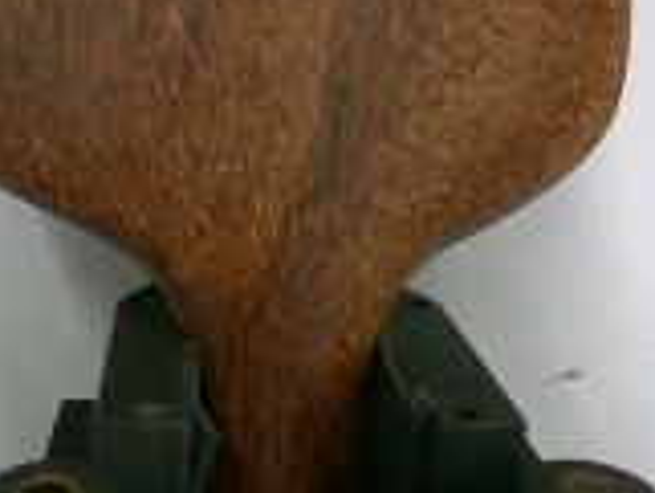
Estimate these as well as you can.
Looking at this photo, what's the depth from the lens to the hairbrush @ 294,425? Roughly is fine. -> 8 centimeters
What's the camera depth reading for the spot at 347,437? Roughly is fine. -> 8 centimeters
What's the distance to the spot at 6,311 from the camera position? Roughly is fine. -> 11 centimeters
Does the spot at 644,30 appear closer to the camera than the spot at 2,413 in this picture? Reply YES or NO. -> NO
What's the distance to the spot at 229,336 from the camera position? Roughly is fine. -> 8 centimeters
